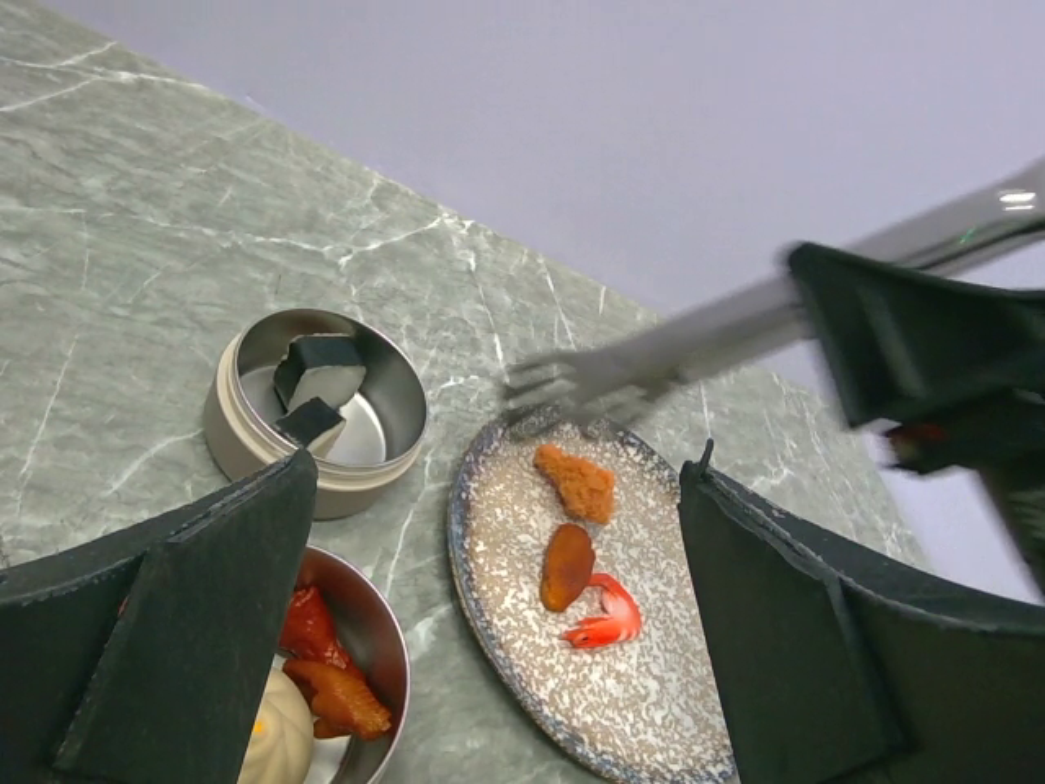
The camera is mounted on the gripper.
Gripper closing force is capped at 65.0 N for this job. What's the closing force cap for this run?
The closing force is capped at 65.0 N.
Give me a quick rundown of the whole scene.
A gripper's dark jaws frame a veined grey-green stone-look surface holding a speckled plate and two round metal-lined containers. Small food-like items sit on the plate and in the containers. A blurry silvery arm with a fork-like end reaches in from the right.
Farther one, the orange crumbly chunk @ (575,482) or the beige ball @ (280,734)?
the orange crumbly chunk
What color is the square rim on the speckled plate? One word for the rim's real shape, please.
Round
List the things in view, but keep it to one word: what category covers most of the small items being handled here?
Food
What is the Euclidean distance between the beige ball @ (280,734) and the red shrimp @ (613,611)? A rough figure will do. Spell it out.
twenty-three centimetres
